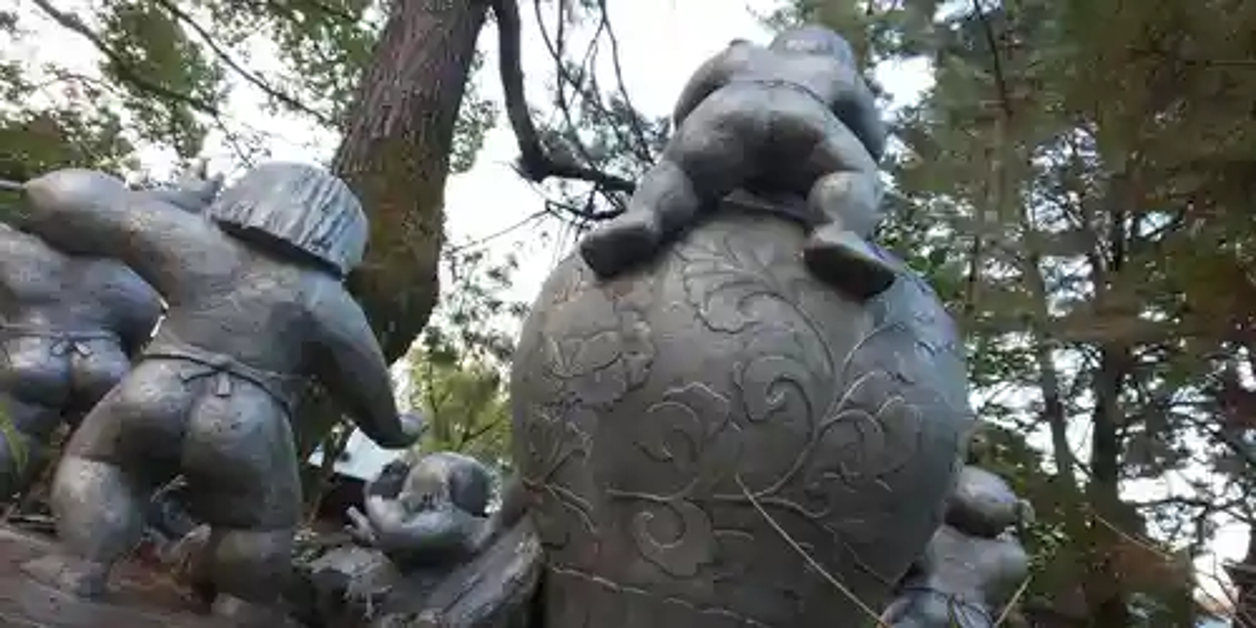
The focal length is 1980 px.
Question: check: width of the small statue at <769, 151> < 30 cm?
A) Yes B) No
Answer: B) No

